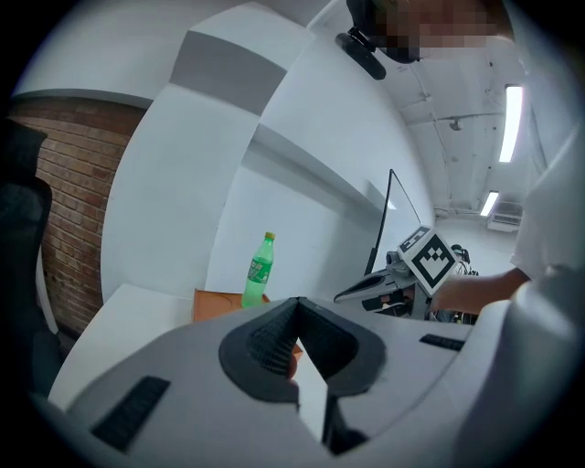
### Find which of the point at x=241, y=175 and the box at x=213, y=305 lies farther from the camera. Answer in a sentence.
It would be the point at x=241, y=175.

### What's the z-distance of the point at x=255, y=199 from the camera, in millimeters? Tell me briefly.
About 664 mm.

### From the camera, how far is the point at x=394, y=299, in millimeters? Tell me briefly.
Roughly 158 mm.

### How far does the point at x=365, y=123 lie from the point of view of this shot, in millimeters? Tell me briefly.
843 mm or so.

### Measure the point at x=376, y=343 to the box at x=213, y=305, straight line. Use millimeters. Tell me briefly.
~409 mm

### How far back from the lens is the point at x=177, y=217, in millimeters? Tell me briefly.
Looks like 359 mm.

### Determine whether the point at x=329, y=171 is positioned farther from the camera than the point at x=376, y=343. Reply YES or NO.
YES

### What distance separates the point at x=329, y=171 from the point at x=177, y=217, in millimeters? Tell me briefly.
732 mm

